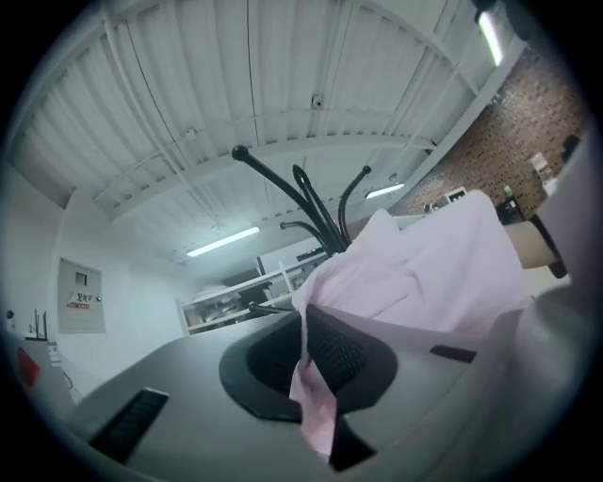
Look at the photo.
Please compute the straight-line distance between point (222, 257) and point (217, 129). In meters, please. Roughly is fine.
2.56m.

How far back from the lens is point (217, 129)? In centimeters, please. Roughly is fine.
94cm.

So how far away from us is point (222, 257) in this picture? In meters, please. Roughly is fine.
2.86m.

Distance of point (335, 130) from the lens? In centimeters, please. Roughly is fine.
142cm.

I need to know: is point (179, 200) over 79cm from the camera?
Yes.

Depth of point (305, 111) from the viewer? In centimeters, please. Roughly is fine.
110cm.

